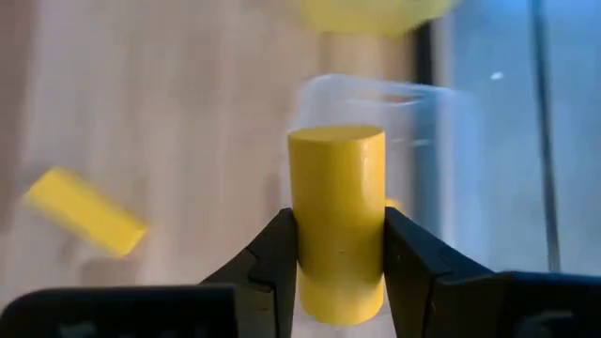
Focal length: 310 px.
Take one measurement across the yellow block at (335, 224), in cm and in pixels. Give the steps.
True span ~ 2.5 cm
Opposite edges: (298, 224), (382, 224)
Apparent span = 382 - 298 = 84 px
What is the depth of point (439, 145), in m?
0.31
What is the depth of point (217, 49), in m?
0.26
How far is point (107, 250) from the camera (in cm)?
22.5
